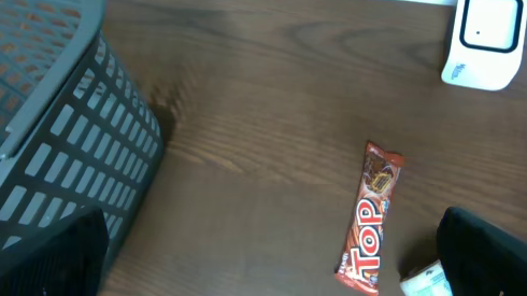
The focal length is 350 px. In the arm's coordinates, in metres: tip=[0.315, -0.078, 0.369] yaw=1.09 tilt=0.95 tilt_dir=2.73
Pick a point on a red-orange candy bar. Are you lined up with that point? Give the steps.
Red-orange candy bar: at (360, 258)
Spot straight below the gripper: (296, 275)
Gap right in the image ~ 0.077 m
Gap up in the image ~ 0.017 m
Image right, in the arm's axes = (cos(yaw), sin(yaw)) = (cos(1.09), sin(1.09)) = (0.462, 0.887)
Image up, in the arm's axes = (-sin(yaw), cos(yaw)) = (-0.887, 0.462)
Move = gap right * image right + gap up * image up = 0.077 * (0.462, 0.887) + 0.017 * (-0.887, 0.462) = (0.020, 0.076) m
New position = tip + move = (0.315, -0.078) + (0.020, 0.076) = (0.335, -0.002) m
Distance to move = sqrt(0.020**2 + 0.076**2) = 0.079 m
Lined up (within 0.02 m)? 0.079 >= 0.02, so no
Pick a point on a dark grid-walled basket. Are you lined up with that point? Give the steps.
Dark grid-walled basket: at (43, 139)
Spot straight below the gripper: (296, 275)
Gap right in the image ~ -0.191 m
Gap up in the image ~ 0.087 m
Image right, in the arm's axes = (cos(yaw), sin(yaw)) = (cos(1.09), sin(1.09)) = (0.462, 0.887)
Image up, in the arm's axes = (-sin(yaw), cos(yaw)) = (-0.887, 0.462)
Move = gap right * image right + gap up * image up = -0.191 * (0.462, 0.887) + 0.087 * (-0.887, 0.462) = (-0.165, -0.129) m
New position = tip + move = (0.315, -0.078) + (-0.165, -0.129) = (0.150, -0.207) m
Distance to move = sqrt((-0.165)**2 + (-0.129)**2) = 0.209 m
Lined up (within 0.02 m)? 0.209 >= 0.02, so no
